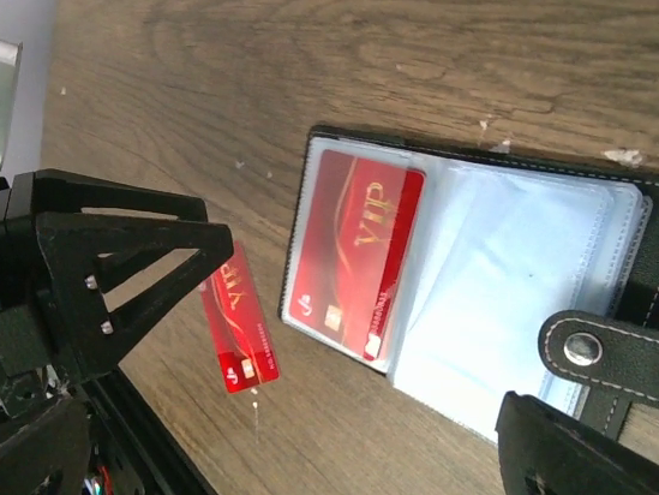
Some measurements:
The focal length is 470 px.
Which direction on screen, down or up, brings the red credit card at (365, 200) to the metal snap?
down
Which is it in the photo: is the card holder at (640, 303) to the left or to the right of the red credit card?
right
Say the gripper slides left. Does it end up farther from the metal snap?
yes
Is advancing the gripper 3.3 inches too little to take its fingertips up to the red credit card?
yes
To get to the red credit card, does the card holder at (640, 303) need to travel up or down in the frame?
up
